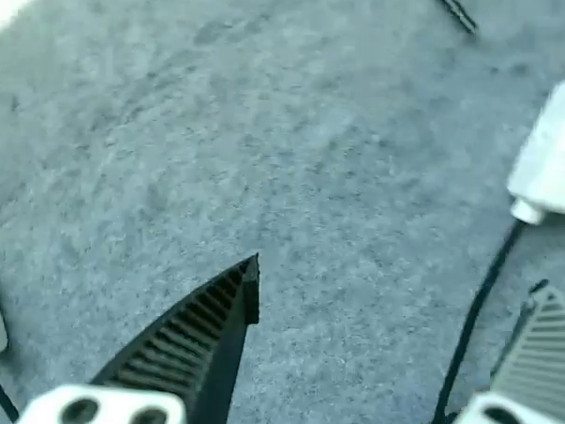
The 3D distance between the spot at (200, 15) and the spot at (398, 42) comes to 8.7 cm.
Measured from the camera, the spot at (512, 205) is 17.6 cm away.
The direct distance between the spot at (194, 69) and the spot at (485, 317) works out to 17.0 cm.
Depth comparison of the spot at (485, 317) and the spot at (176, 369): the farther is the spot at (485, 317).
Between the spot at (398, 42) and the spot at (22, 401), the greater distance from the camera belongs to the spot at (22, 401).
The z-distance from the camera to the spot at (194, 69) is 19.2 cm.
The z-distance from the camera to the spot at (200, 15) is 18.8 cm.
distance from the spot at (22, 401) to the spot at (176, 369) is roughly 21.8 cm
